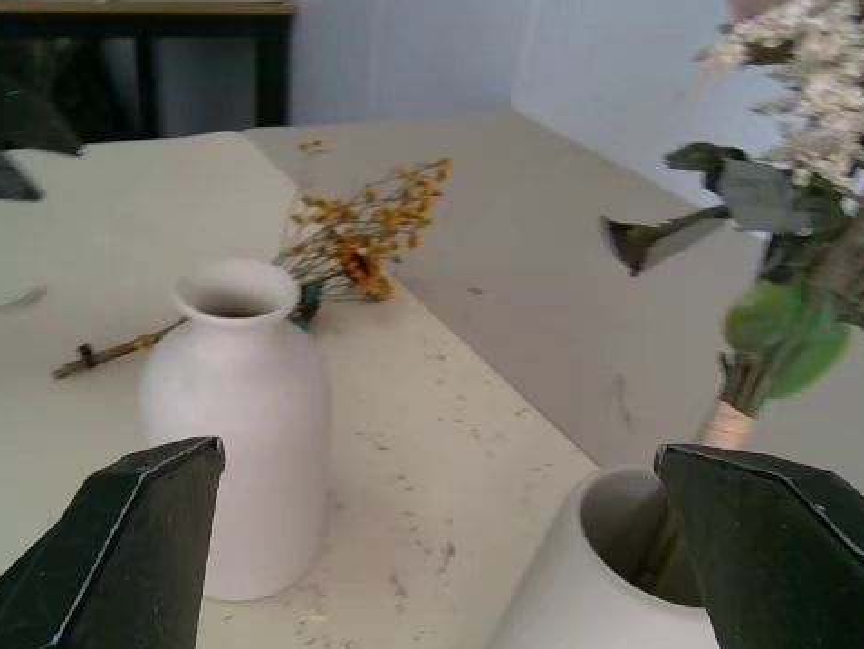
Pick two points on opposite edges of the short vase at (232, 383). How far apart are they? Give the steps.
Actual size ≈ 14.7 cm
Opposite edges: (215, 262), (263, 596)
Apparent size = √((263 - 215)² + (596 - 262)²) = 337 px
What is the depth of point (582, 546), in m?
0.191
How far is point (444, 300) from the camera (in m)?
0.567
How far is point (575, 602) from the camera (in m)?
0.196
